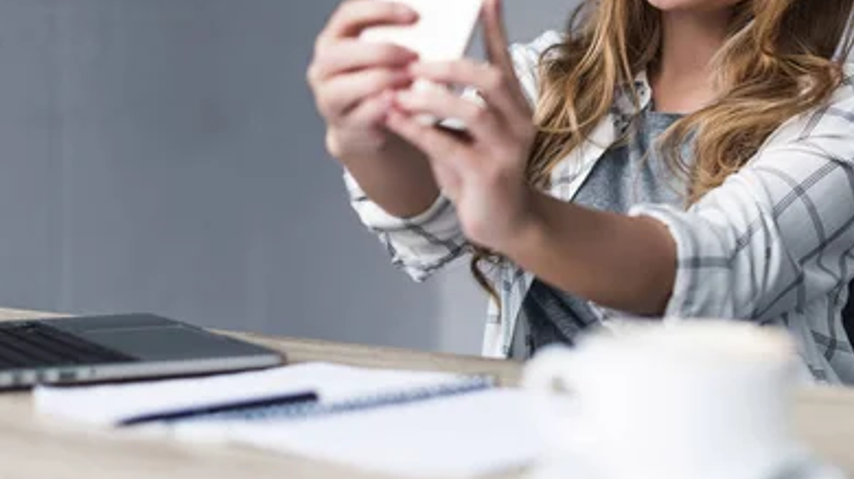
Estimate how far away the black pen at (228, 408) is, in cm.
114.8
